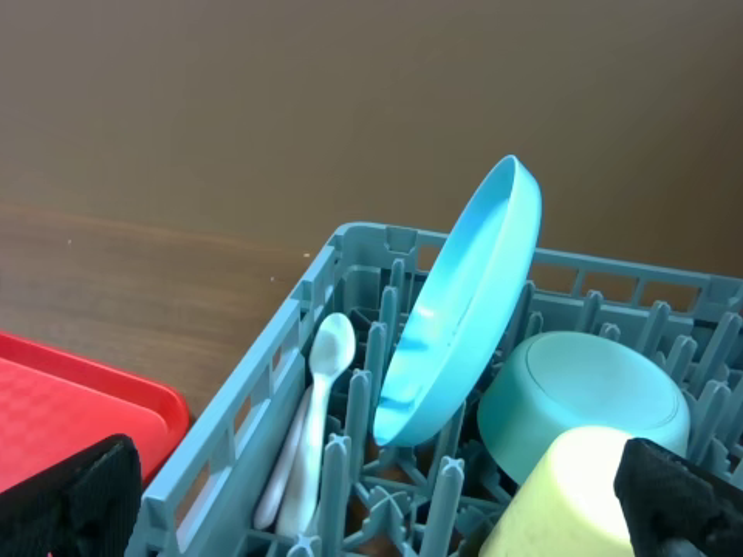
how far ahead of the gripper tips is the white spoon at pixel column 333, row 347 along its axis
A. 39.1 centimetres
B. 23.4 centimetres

B.

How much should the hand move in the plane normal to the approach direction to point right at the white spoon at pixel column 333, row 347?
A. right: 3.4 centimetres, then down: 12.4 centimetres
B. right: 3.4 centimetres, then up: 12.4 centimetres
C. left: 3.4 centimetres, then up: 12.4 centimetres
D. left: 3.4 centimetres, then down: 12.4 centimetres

D.

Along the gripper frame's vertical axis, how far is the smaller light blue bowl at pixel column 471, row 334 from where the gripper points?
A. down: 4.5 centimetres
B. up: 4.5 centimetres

A.

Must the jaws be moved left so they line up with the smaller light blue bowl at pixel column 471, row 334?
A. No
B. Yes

A.

